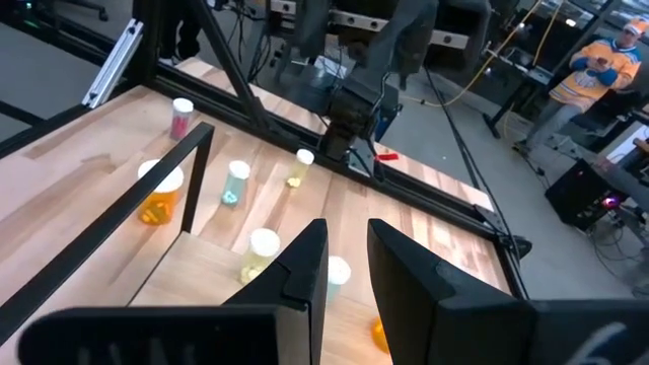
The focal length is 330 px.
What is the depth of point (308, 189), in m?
0.54
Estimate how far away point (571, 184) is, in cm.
293.0
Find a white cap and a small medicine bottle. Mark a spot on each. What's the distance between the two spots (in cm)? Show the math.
White cap: pixel (265, 238), depth ≈ 29.4 cm
Small medicine bottle: pixel (305, 156), depth ≈ 50.3 cm
Gap across the image ≈ 9.1 cm
Depth gap = 50.3 - 29.4 = 20.9 cm
Distance = √(gap across the image² + depth gap²) = √(9.1² + 20.9²) = 22.8 cm
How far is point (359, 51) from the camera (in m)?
0.30
